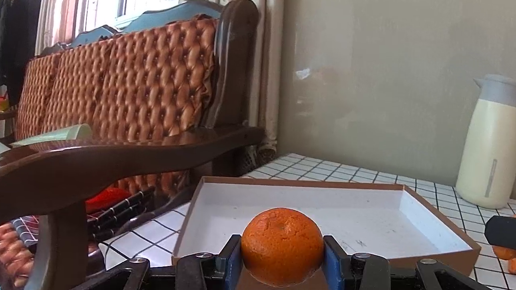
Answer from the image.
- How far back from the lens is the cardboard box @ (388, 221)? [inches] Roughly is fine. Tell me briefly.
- The cardboard box @ (388, 221) lies at roughly 17 inches from the camera.
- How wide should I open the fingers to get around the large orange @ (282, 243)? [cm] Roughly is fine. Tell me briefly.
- Side to side, the width of the large orange @ (282, 243) is about 4 centimetres.
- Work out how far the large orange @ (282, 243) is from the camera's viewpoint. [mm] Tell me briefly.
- The camera is separated from the large orange @ (282, 243) by 127 millimetres.
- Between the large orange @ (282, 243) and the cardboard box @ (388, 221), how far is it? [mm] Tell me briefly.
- The distance separating the cardboard box @ (388, 221) and the large orange @ (282, 243) is roughly 350 millimetres.
